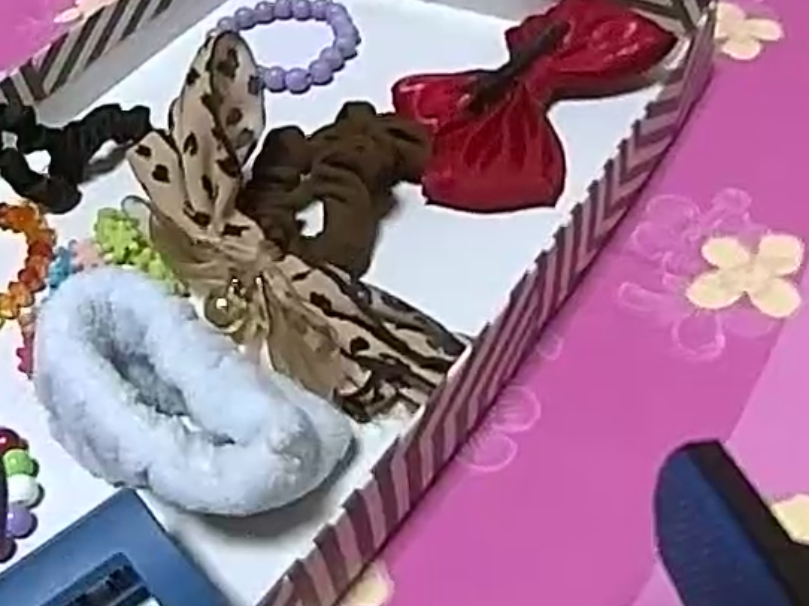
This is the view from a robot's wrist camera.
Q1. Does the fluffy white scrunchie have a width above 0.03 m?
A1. Yes.

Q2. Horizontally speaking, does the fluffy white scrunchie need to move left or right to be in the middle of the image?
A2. Right.

